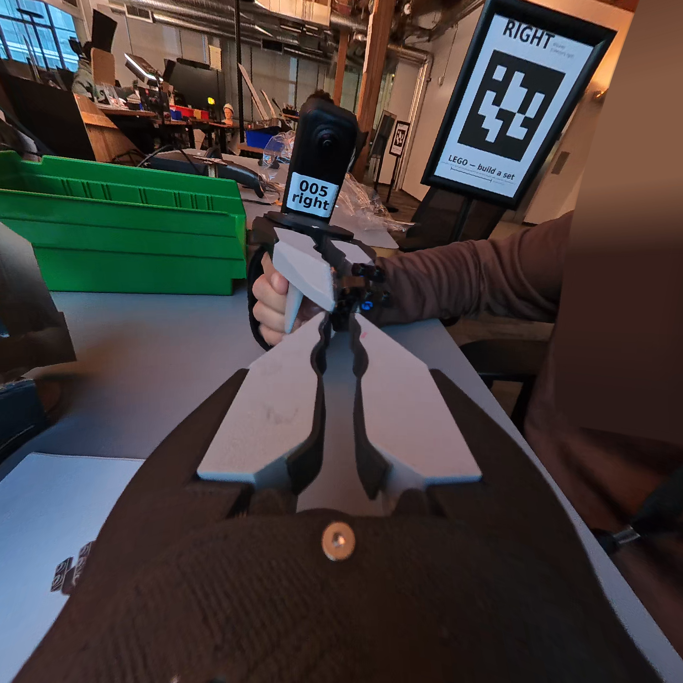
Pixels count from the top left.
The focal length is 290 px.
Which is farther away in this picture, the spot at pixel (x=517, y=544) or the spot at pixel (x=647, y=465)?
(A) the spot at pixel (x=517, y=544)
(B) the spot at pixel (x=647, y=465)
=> (B)
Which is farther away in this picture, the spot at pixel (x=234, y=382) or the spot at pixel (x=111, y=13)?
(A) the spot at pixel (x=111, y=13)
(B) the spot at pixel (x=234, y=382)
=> (A)
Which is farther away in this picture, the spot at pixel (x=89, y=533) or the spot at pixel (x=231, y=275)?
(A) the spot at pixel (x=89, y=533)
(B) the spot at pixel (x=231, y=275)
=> (B)
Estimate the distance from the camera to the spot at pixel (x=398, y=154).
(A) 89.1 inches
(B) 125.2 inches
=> (B)
